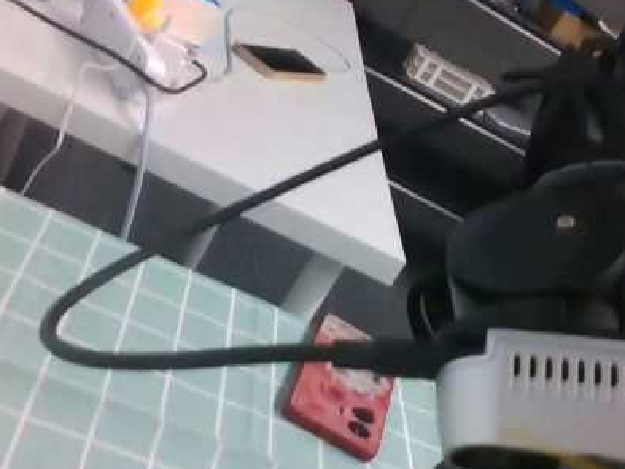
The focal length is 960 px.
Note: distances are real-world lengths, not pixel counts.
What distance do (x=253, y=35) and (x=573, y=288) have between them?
1.208 meters

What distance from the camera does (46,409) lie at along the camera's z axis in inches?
22.11

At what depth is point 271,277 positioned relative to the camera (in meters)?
2.089

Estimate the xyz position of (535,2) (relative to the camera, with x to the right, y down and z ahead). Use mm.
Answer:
(572, -594, 2530)

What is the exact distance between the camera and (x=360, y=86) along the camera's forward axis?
1.503 m

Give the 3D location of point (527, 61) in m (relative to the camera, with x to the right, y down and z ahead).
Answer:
(0.557, -0.448, 2.538)

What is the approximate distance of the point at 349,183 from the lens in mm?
1136

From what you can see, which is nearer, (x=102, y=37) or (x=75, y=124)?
(x=75, y=124)

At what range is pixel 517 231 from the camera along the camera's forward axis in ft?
0.999

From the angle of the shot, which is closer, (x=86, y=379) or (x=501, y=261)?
(x=501, y=261)

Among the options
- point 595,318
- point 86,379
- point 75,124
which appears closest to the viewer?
point 595,318

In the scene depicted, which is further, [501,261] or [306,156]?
[306,156]

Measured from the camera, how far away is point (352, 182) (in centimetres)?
114.8

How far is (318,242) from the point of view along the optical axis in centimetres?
101.3

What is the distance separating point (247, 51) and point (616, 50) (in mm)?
602

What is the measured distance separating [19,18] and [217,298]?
0.443m

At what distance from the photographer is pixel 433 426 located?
30.06 inches

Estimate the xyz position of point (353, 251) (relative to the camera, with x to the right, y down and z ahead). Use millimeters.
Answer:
(44, 18, 1019)

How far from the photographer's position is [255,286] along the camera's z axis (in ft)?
6.646

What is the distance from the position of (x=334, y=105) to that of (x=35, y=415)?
87.4 cm

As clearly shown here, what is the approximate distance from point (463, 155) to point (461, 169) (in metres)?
0.039

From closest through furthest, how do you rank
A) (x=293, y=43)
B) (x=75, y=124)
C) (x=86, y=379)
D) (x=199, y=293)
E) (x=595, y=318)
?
1. (x=595, y=318)
2. (x=86, y=379)
3. (x=199, y=293)
4. (x=75, y=124)
5. (x=293, y=43)

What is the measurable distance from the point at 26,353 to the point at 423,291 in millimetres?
1514
